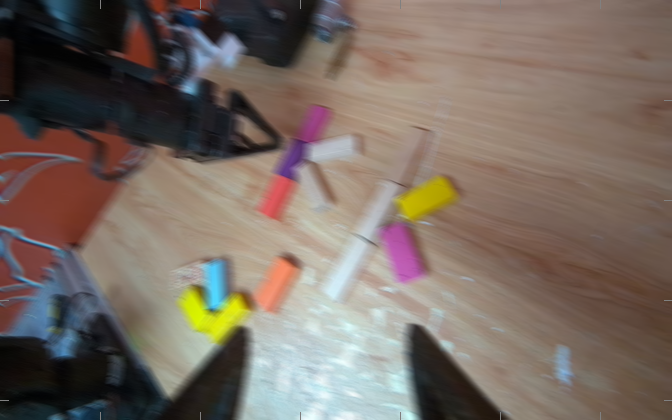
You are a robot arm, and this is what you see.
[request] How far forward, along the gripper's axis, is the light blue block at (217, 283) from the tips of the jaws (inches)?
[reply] Around 7.4 in
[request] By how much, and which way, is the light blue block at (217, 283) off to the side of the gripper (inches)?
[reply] Left 6.4 in
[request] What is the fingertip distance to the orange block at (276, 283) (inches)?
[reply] Around 8.9 in
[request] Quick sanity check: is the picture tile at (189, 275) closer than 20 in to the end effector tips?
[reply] Yes
